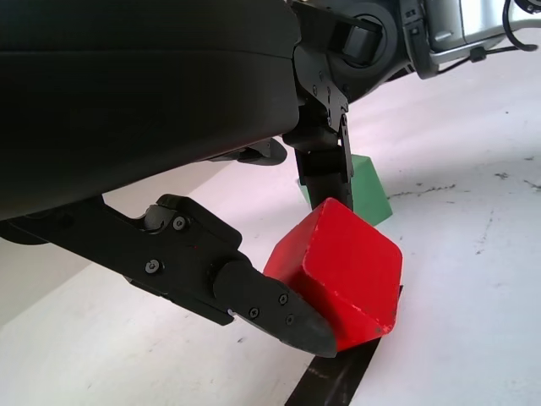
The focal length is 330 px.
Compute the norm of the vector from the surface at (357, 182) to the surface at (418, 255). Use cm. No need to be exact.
6

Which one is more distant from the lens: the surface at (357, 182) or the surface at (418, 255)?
surface at (357, 182)

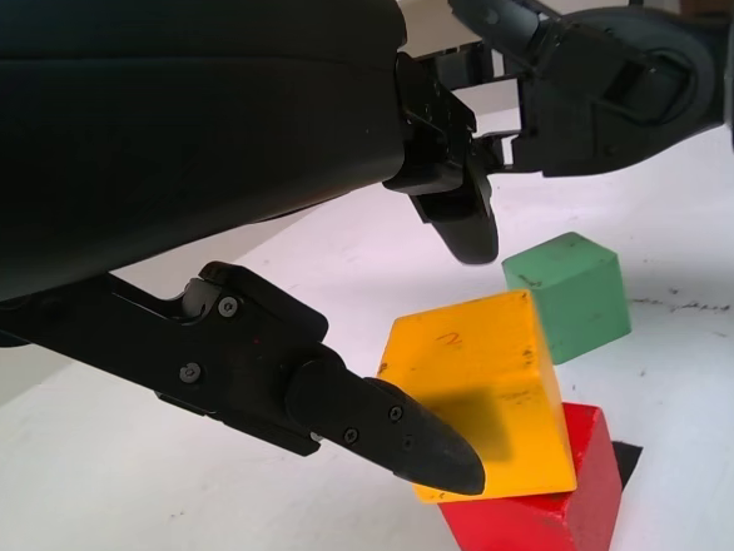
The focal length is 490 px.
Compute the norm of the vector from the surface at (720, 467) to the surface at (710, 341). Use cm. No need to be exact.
7

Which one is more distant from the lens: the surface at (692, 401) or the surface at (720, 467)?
surface at (692, 401)

